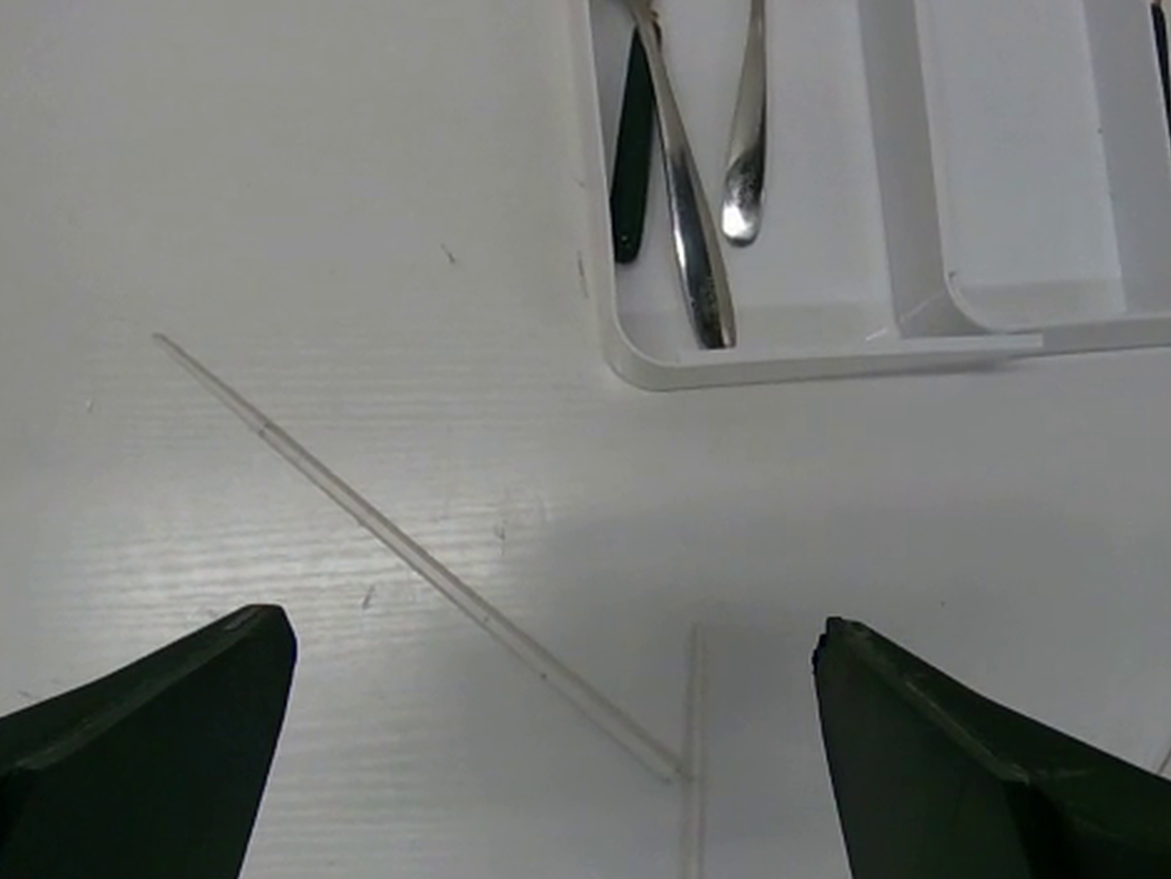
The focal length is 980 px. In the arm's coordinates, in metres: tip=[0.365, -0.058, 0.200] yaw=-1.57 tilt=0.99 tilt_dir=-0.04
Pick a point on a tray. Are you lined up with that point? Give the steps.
Tray: at (982, 198)
Going straight down, the gripper lands at: (537, 630)
Offset right in the image: about 0.154 m
Offset up in the image: about 0.152 m
Image right, in the arm's axes = (cos(yaw), sin(yaw)) = (cos(-1.57), sin(-1.57)) = (0.001, -1.000)
Image up, in the arm's axes = (-sin(yaw), cos(yaw)) = (1.000, 0.001)
Move = offset right * image right + offset up * image up = 0.154 * (0.001, -1.000) + 0.152 * (1.000, 0.001) = (0.152, -0.154) m
Goal = tip + move = (0.365, -0.058) + (0.152, -0.154) = (0.517, -0.212) m
Length of the move = sqrt(0.152^2 + (-0.154)^2) = 0.216 m
Lined up (within 0.02 m)? 0.216 >= 0.02, so no
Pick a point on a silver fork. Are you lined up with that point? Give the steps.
Silver fork: at (695, 255)
Going straight down, the gripper lands at: (537, 630)
Offset right in the image: about 0.052 m
Offset up in the image: about 0.129 m
Image right, in the arm's axes = (cos(yaw), sin(yaw)) = (cos(-1.57), sin(-1.57)) = (0.001, -1.000)
Image up, in the arm's axes = (-sin(yaw), cos(yaw)) = (1.000, 0.001)
Move = offset right * image right + offset up * image up = 0.052 * (0.001, -1.000) + 0.129 * (1.000, 0.001) = (0.129, -0.052) m
Goal = tip + move = (0.365, -0.058) + (0.129, -0.052) = (0.494, -0.110) m
Length of the move = sqrt(0.129^2 + (-0.052)^2) = 0.139 m
Lined up (within 0.02 m)? 0.139 >= 0.02, so no
